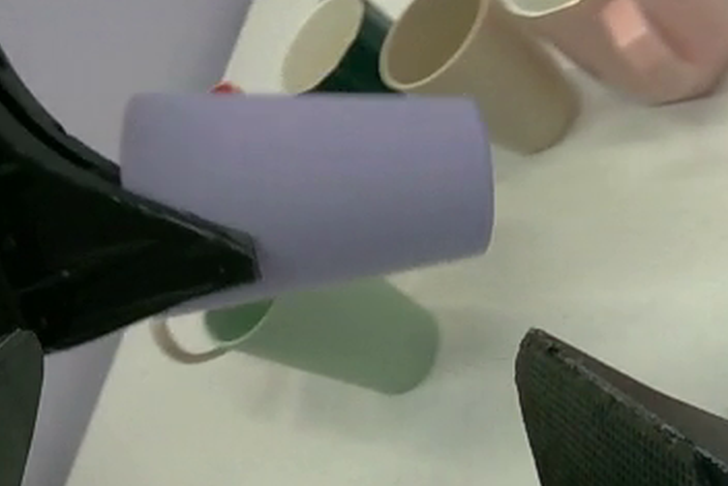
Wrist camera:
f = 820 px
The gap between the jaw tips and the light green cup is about 12.4 in.
